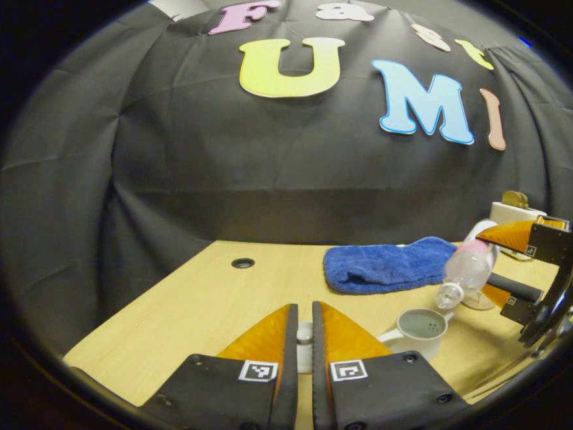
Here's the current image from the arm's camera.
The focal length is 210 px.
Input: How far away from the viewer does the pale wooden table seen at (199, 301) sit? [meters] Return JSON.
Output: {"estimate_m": 0.319}
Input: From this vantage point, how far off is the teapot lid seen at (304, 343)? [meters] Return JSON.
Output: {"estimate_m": 0.089}
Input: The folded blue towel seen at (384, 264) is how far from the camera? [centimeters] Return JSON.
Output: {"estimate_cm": 40.4}
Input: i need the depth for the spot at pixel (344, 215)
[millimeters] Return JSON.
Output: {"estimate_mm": 598}
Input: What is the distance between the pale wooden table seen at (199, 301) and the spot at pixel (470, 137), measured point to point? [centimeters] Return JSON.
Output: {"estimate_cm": 95.4}
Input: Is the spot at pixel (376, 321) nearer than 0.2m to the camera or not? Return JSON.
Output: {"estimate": false}
